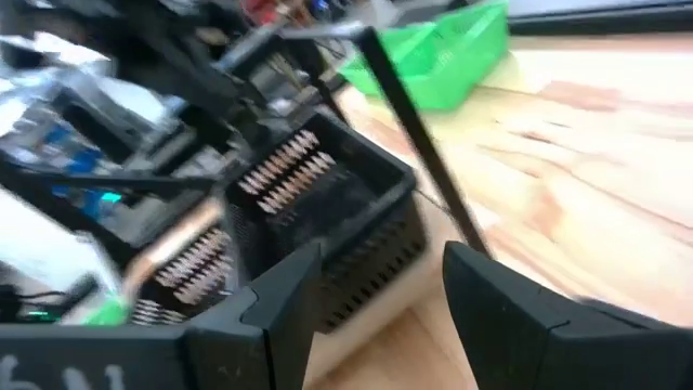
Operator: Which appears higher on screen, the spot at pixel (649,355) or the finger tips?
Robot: the finger tips
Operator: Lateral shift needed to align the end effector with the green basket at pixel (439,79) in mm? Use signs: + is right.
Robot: 97
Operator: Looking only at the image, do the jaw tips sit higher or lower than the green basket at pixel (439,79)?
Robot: lower
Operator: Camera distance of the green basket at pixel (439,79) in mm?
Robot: 414
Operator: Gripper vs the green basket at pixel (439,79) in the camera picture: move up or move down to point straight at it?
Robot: up
